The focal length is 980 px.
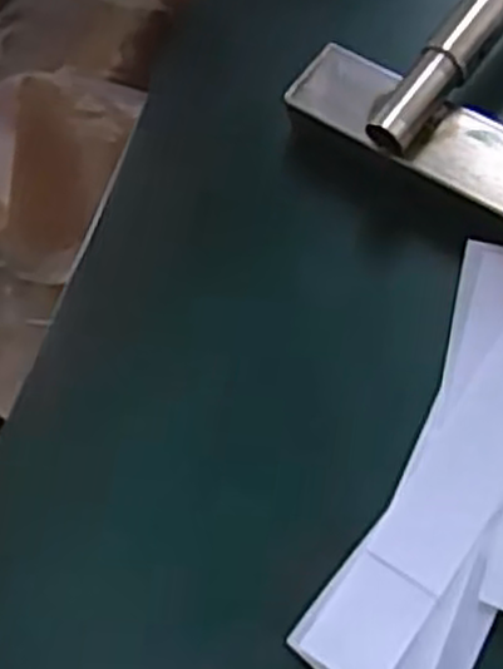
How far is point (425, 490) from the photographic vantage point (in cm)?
36.5

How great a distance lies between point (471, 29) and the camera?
40.9cm

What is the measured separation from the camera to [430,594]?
13.70 inches

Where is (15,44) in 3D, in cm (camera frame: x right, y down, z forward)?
(-34.2, -42.4, 143.4)

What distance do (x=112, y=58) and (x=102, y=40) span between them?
0.072 ft

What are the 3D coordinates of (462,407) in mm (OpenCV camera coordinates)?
(81, 28, 373)

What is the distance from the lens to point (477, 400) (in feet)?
1.226

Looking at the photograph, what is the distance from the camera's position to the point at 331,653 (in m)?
0.349

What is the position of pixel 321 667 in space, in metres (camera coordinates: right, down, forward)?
(0.025, 0.112, 0.348)

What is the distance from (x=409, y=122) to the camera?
39.5 cm

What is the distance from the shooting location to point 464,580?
347 millimetres

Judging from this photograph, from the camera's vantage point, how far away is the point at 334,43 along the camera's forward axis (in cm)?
43.5

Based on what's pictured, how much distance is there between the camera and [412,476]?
1.207 feet
